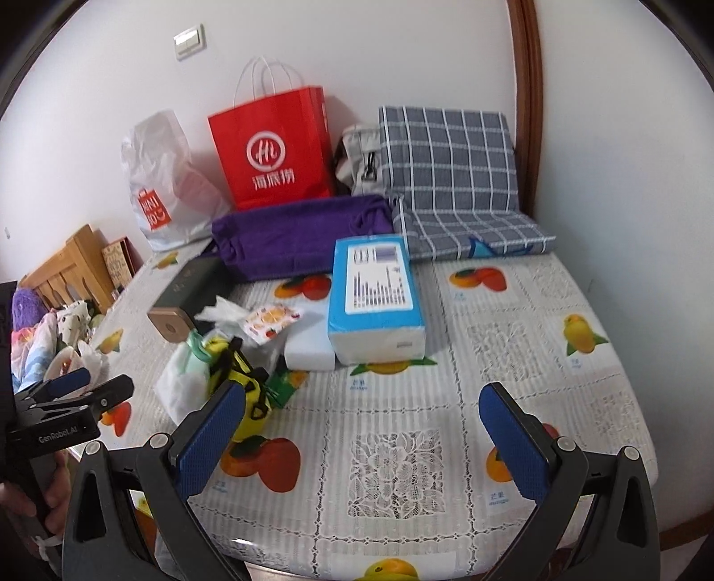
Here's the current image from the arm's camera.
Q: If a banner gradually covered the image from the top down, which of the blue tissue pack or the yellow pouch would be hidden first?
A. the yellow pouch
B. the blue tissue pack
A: B
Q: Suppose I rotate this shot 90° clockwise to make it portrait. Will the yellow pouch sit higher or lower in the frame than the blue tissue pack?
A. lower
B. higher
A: B
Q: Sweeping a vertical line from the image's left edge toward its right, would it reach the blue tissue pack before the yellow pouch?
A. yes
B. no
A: B
